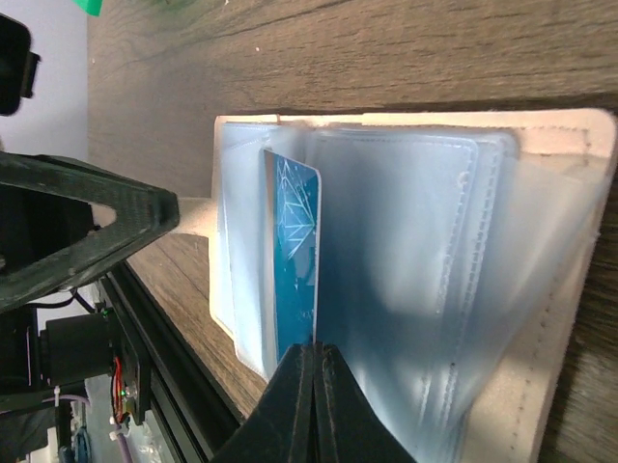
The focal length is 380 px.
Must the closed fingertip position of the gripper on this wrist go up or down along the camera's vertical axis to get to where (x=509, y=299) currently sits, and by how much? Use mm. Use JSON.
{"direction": "up", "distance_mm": 20}

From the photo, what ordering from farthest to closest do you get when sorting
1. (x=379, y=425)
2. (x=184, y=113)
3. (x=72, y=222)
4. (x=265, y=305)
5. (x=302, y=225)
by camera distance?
1. (x=184, y=113)
2. (x=72, y=222)
3. (x=265, y=305)
4. (x=302, y=225)
5. (x=379, y=425)

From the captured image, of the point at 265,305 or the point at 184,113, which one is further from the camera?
the point at 184,113

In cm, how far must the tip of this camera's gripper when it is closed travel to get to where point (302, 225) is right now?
3.6

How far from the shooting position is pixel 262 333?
14.5 cm

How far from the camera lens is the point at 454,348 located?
3.39 inches

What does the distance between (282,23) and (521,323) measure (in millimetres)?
130

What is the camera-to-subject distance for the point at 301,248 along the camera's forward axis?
10.0 cm

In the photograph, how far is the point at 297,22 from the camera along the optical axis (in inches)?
5.31

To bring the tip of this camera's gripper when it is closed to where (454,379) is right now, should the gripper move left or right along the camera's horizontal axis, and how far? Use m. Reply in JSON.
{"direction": "right", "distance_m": 0.033}

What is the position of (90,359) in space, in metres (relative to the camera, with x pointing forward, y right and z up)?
(0.352, -0.205, -0.121)

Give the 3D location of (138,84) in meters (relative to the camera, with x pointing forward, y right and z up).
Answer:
(0.310, -0.140, 0.122)

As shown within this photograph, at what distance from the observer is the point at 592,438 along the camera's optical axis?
0.069m

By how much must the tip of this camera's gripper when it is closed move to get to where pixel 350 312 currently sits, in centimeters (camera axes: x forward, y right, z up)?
(1.6, 1.1, 1.1)

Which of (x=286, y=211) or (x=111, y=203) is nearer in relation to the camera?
(x=286, y=211)

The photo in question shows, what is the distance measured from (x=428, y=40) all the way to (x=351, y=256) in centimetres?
6.0

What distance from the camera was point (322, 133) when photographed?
4.82 inches

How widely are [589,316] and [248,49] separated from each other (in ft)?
0.509

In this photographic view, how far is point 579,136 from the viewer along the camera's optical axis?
2.66 inches

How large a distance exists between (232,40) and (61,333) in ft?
1.032

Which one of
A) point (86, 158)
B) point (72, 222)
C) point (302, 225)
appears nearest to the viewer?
point (302, 225)

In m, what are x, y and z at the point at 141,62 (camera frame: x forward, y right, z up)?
(0.302, -0.134, 0.137)

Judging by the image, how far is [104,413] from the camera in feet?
1.713

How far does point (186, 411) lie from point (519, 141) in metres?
0.250

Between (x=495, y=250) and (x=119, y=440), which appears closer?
(x=495, y=250)

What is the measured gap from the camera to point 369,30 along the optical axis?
0.355 feet
